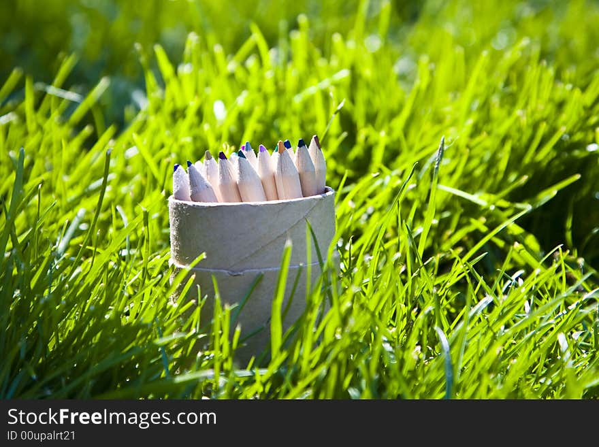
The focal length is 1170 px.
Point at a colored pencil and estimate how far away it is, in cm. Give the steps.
Pixel: (286, 176)
Endpoints: (280, 141), (290, 198)
Apparent span = √((290 - 280)² + (198 - 141)²) = 58 px
Real span ≈ 1.8 cm
Distance from the camera = focal length · real span / apparent span = 1170 · 1.8 / 58 = 36.3 cm
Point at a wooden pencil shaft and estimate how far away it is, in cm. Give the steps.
Pixel: (267, 175)
Endpoints: (261, 150), (272, 199)
Apparent span = √((272 - 261)² + (199 - 150)²) = 50 px
Real span ≈ 1.6 cm
Distance from the camera = focal length · real span / apparent span = 1170 · 1.6 / 50 = 37.4 cm
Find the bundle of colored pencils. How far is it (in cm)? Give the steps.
Pixel: (254, 175)
Endpoints: (173, 184), (325, 167)
Apparent span = √((325 - 173)² + (184 - 167)²) = 153 px
Real span ≈ 4.8 cm
Distance from the camera = focal length · real span / apparent span = 1170 · 4.8 / 153 = 36.7 cm
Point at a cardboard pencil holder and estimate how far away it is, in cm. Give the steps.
Pixel: (250, 254)
Endpoints: (170, 261), (328, 246)
Apparent span = √((328 - 170)² + (261 - 246)²) = 159 px
Real span ≈ 4.9 cm
Distance from the camera = focal length · real span / apparent span = 1170 · 4.9 / 159 = 36.1 cm
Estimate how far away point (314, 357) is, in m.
0.337
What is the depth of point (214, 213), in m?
0.357
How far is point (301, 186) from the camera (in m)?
0.373
